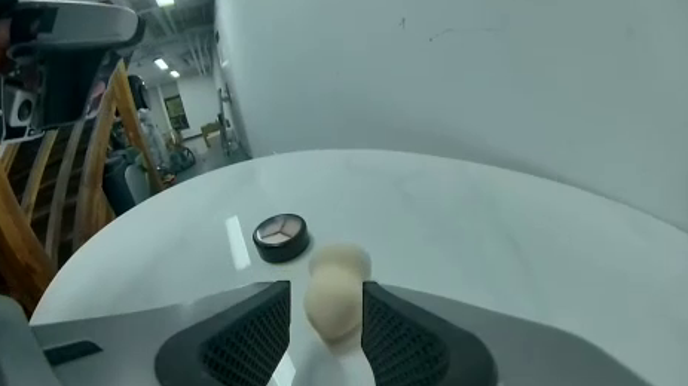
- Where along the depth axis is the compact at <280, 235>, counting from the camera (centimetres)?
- 18.1 cm
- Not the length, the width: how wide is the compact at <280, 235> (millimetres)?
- 44 mm
